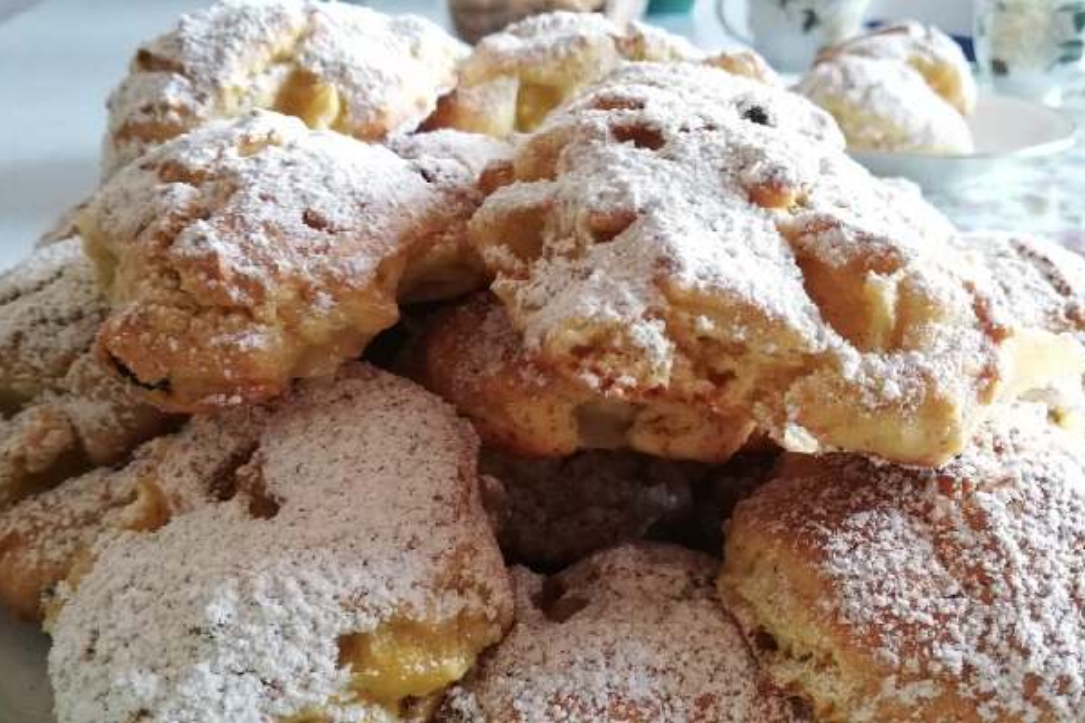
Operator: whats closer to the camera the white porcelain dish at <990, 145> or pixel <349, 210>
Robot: pixel <349, 210>
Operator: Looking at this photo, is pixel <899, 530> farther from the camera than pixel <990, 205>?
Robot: no
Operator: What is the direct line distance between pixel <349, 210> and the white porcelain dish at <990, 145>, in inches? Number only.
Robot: 17.6
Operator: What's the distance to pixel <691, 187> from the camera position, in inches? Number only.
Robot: 18.4
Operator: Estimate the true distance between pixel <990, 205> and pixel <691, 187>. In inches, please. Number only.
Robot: 14.3
